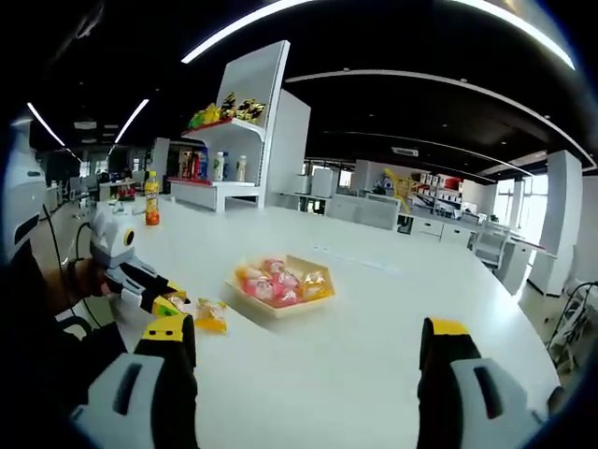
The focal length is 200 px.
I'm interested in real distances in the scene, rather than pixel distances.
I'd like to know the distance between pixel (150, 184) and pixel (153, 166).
~698.7 centimetres.
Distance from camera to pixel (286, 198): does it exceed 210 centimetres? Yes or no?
Yes.
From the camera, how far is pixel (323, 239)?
~76.9 centimetres.
